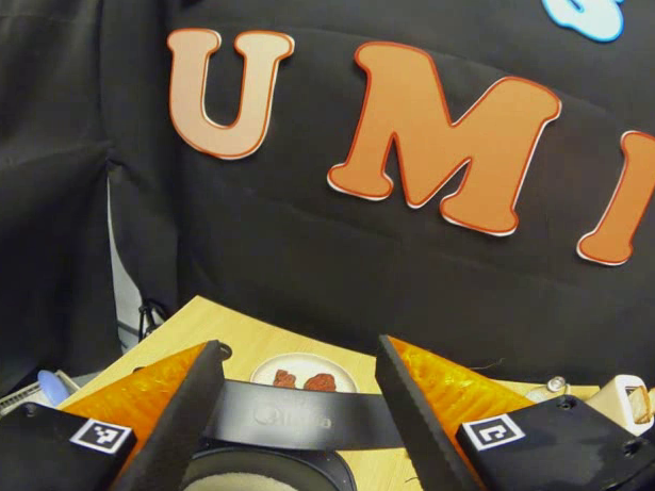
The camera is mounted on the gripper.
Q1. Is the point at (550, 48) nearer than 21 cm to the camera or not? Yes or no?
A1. No.

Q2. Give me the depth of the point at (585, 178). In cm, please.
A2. About 49.3 cm.

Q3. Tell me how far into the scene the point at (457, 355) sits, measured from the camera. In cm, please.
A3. About 71.3 cm.

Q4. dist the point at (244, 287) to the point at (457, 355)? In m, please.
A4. About 0.554 m.

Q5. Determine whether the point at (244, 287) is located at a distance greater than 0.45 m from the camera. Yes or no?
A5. Yes.

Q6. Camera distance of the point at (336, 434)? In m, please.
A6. About 0.144 m.

